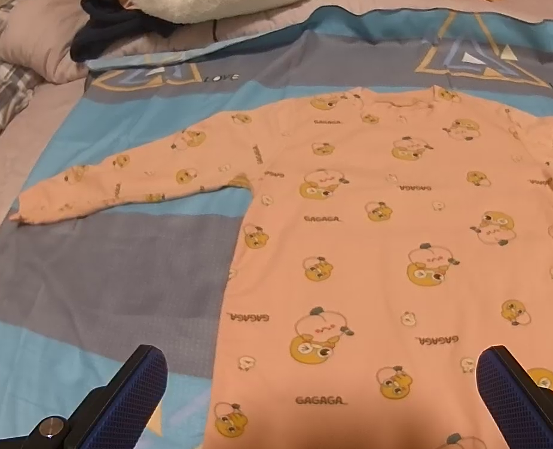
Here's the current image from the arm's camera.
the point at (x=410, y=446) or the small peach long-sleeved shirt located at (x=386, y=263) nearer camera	The point at (x=410, y=446).
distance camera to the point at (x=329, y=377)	240 mm.
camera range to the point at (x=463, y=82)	469 mm.
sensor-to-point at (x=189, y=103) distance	524 mm.
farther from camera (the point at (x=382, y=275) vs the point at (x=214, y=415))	The point at (x=382, y=275).
